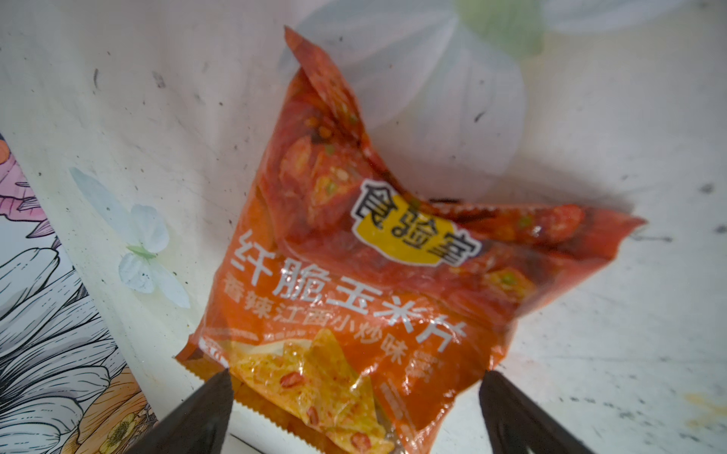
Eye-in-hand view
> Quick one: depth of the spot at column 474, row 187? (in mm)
87 mm.
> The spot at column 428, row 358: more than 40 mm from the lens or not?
Yep.
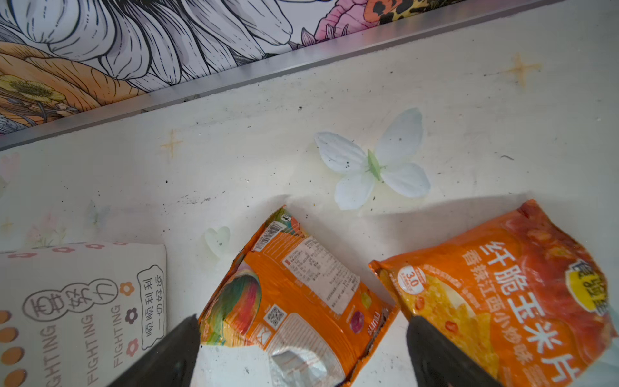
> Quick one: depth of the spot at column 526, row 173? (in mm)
184 mm.
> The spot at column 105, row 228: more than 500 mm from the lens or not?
Nope.
